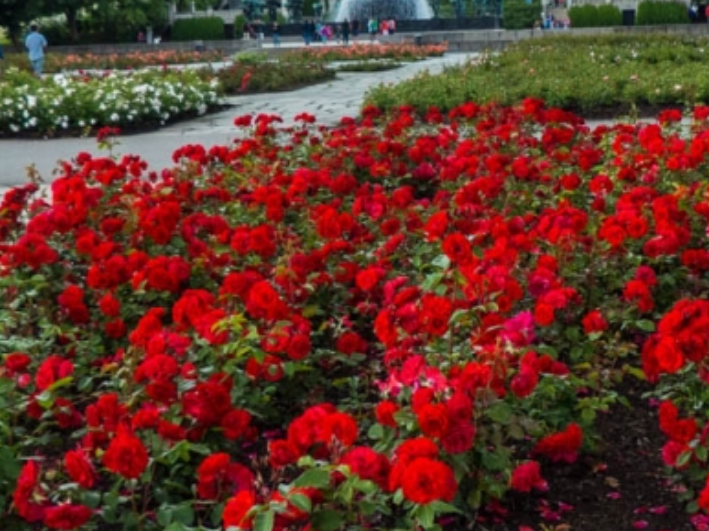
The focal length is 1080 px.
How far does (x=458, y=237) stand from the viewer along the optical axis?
10.5ft

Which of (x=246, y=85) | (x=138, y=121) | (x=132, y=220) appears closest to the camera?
(x=132, y=220)

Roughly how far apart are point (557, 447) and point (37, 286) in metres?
2.25

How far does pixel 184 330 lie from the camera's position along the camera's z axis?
334 cm

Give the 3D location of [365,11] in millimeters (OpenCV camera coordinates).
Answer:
(556, -12511, 52569)

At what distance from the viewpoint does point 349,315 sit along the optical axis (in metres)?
4.40

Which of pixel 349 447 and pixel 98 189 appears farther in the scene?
pixel 98 189

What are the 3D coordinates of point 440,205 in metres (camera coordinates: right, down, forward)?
(0.43, -0.29, 5.28)

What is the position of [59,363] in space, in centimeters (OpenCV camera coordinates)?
(-75, 25, 282)

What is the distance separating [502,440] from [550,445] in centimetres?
30

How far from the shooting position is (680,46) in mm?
20443

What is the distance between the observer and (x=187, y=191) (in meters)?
5.40

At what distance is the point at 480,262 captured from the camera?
3.49m

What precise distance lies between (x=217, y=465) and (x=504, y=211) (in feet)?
10.0

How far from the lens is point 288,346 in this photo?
9.83 ft

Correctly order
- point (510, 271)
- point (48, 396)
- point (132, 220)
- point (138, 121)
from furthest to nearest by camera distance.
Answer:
point (138, 121) → point (132, 220) → point (510, 271) → point (48, 396)

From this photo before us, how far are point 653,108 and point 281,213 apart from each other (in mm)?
9541

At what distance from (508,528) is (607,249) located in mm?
1517

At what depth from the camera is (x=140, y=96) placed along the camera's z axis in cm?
1446

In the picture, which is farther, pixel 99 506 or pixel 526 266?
pixel 526 266

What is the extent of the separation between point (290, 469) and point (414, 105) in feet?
30.0

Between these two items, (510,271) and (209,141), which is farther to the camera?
(209,141)

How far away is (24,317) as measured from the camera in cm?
395
